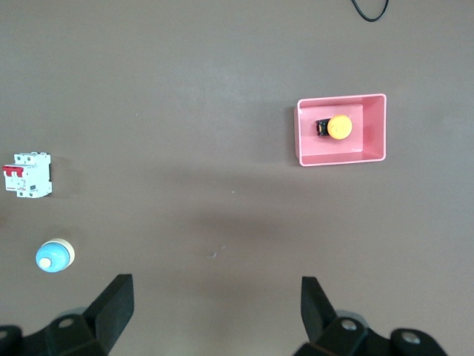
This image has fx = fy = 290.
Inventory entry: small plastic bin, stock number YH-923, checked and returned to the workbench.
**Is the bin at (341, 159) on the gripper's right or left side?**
It's right for the bin at (341, 159).

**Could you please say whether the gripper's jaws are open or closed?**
Open

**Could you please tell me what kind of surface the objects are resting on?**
A plain grey surface

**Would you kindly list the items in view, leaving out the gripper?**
Pink bin, yellow-and-black round-topped object, white device with red switch, blue-and-white round object, part of a dark cable

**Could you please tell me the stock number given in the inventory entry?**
YH-923

